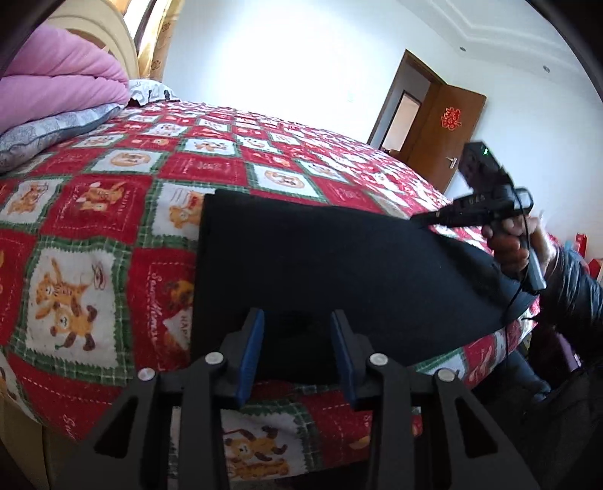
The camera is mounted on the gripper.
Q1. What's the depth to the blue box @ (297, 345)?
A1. not in the image

Q2. Point to the red-and-green patchwork blanket.
A2. (113, 211)

Q3. Where along the depth axis is point (124, 105), counting from the camera?
A3. 400 mm

